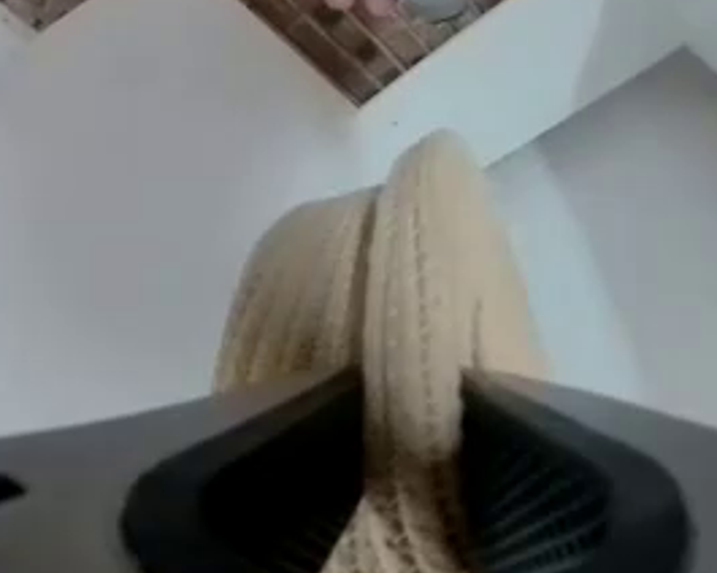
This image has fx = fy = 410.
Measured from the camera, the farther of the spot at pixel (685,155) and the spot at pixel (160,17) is the spot at pixel (685,155).
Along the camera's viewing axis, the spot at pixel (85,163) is 28 centimetres out.
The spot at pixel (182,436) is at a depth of 8 centimetres.
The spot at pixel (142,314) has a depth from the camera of 29 centimetres.
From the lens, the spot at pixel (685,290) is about 44 centimetres away.
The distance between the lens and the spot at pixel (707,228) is 43 centimetres.
